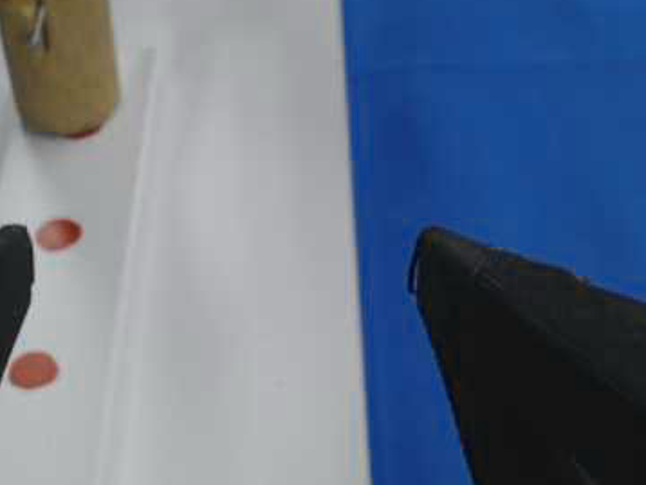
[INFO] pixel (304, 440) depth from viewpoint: 394 mm
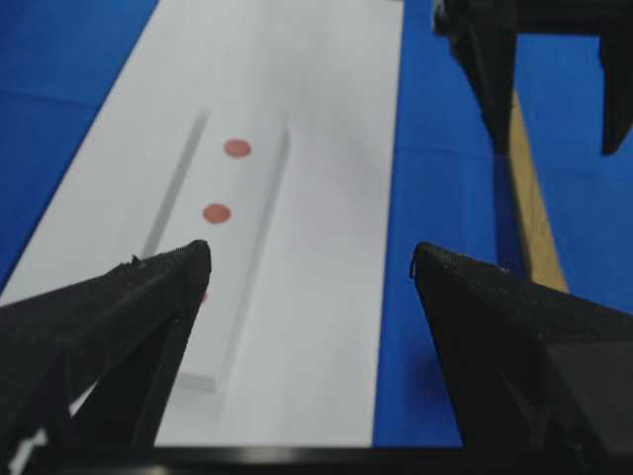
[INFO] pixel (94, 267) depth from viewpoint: 398 mm
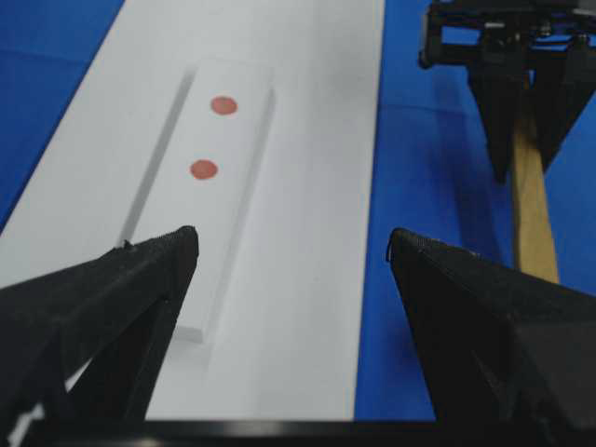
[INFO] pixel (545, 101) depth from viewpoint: 364 mm
